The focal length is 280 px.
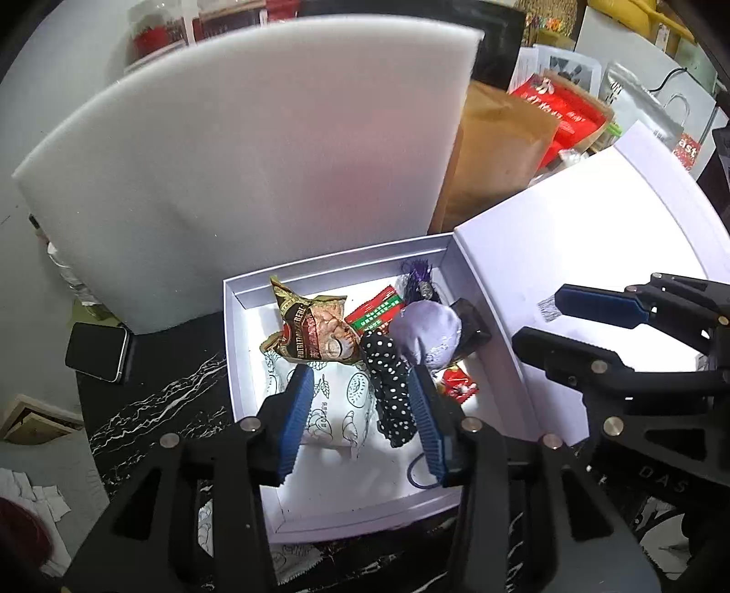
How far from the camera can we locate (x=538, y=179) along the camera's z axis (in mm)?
253

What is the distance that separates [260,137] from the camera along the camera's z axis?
0.487 ft

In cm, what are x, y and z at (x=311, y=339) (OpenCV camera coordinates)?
(-4.5, 3.7, 24.4)

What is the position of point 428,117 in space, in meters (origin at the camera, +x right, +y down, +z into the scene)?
(0.044, -0.121, 0.159)

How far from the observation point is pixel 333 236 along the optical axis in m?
0.254

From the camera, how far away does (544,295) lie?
0.221 metres

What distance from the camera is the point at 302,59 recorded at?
110 millimetres

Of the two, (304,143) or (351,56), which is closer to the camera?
(351,56)

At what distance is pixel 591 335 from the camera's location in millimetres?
186

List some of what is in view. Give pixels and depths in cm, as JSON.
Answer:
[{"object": "lavender satin pouch", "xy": [426, 335], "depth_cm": 23.3}, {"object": "white foam sheet", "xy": [256, 159], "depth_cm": 16.3}, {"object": "purple tassel", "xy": [418, 278], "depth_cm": 30.7}, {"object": "brown paper bag", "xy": [493, 151], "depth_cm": 21.5}, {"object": "open white box", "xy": [237, 365], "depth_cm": 24.5}, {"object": "brown snack bag", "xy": [315, 332], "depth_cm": 24.5}]

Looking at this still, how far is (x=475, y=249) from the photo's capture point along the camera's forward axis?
10.70 inches

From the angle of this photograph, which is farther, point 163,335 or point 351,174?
point 163,335

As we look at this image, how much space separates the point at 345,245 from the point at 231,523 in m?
0.250

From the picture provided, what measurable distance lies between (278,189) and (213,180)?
4.9cm

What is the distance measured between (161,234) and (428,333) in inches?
9.46

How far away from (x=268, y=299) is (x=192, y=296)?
0.086m

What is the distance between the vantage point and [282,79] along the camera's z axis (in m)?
0.118

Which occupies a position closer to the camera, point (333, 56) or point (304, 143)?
point (333, 56)
